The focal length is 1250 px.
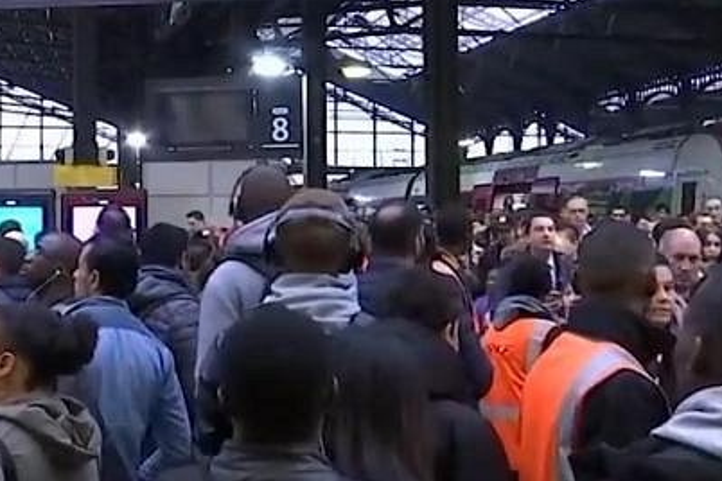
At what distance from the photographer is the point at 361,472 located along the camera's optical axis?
2356 millimetres

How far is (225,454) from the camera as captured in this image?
2.03 m

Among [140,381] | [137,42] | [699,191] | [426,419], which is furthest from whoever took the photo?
[137,42]

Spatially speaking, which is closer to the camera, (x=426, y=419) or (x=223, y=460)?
(x=223, y=460)

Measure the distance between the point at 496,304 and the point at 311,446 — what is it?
6.83ft

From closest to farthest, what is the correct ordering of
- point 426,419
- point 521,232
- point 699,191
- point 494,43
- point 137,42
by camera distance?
point 426,419 → point 521,232 → point 699,191 → point 137,42 → point 494,43

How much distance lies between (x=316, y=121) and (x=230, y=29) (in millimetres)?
5712

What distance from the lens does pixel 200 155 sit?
9240 millimetres

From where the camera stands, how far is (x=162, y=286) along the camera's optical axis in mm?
4502

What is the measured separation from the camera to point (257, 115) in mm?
9090

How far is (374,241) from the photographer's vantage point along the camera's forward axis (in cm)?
396

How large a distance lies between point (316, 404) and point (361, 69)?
3347 cm

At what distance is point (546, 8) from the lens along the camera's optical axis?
80.5 feet

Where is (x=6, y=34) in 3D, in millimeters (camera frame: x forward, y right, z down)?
(26946, -7835, -4539)

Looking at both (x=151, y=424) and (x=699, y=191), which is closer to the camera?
(x=151, y=424)

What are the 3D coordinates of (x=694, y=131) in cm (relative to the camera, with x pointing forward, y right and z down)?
(1903, 494, -163)

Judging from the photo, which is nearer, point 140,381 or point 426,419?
point 426,419

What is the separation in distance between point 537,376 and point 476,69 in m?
32.5

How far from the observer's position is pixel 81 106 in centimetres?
1281

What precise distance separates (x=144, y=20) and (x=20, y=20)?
2.79 meters

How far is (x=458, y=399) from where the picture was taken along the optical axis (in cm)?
299

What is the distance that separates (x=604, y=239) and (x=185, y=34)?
19774 mm

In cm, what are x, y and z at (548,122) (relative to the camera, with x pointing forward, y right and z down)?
(3892, 574, -363)
